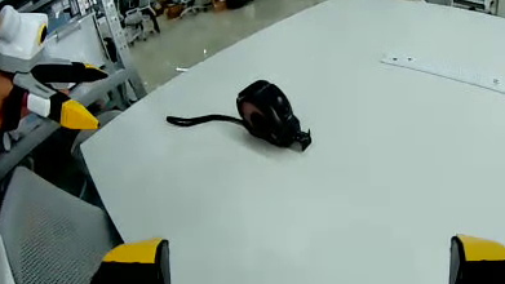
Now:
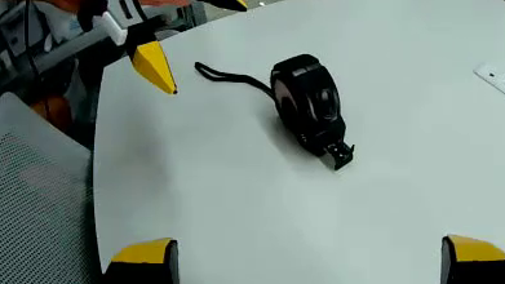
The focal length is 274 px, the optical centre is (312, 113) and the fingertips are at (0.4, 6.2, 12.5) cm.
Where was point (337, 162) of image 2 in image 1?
[302, 145]
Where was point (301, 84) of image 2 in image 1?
[262, 99]
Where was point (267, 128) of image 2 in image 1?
[243, 142]
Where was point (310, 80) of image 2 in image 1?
[267, 94]
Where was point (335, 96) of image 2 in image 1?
[286, 100]
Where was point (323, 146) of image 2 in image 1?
[289, 138]
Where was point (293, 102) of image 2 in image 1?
[261, 113]
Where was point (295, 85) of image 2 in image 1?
[258, 101]
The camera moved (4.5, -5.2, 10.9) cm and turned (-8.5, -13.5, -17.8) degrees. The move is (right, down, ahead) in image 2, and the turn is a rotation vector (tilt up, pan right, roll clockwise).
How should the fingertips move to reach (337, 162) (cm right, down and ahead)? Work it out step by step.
In image 1: (302, 145)
Lens distortion: small
Without the rotation = (302, 145) rotated by (8.5, 13.5, 17.8) degrees = (363, 110)
Disparity in y = 110 - 162 = -52 px
Pixels from centre = 110 - 113 = -3 px
Depth = (focal length × move down - pixels from centre × move ahead) / disparity = (274 × (-5.2) - (-3) × 10.9) / (-52) = (-1424.8 - (-32.7)) / (-52) = -1392.1 / (-52) = 26.8 cm
Right of the camera = (x - centre x) × depth / focal length = (337 - 312) × 26.8 / 274 = 2.4 cm
Down from the camera = (y - centre y) × depth / focal length = (162 - 113) × 26.8 / 274 = 4.8 cm
From the fingertips = (right, down, depth) - fingertips = (2.4, 4.8, 26.8) - (0.4, 6.2, 12.5) = (2.0, -1.4, 14.3) cm
Is that point where the fingertips would close? no
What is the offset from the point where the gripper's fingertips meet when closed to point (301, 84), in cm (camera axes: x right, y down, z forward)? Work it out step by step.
In image 1: (262, 99)
Lens distortion: small
Without the rotation = (262, 99) rotated by (8.5, 13.5, 17.8) degrees = (339, 54)
Disparity in x = 339 - 301 = 38 px
Pixels from centre = 339 - 312 = 27 px
Depth = (focal length × move right - pixels from centre × move ahead) / disparity = (274 × 4.5 - 27 × 10.9) / 38 = (1233 - 294.3) / 38 = 938.7 / 38 = 24.7 cm
Right of the camera = (x - centre x) × depth / focal length = (301 - 312) × 24.7 / 274 = -1.0 cm
Down from the camera = (y - centre y) × depth / focal length = (84 - 113) × 24.7 / 274 = -2.6 cm
From the fingertips = (right, down, depth) - fingertips = (-1.0, -2.6, 24.7) - (0.4, 6.2, 12.5) = (-1.4, -8.8, 12.2) cm
Is that point where the fingertips would close? no
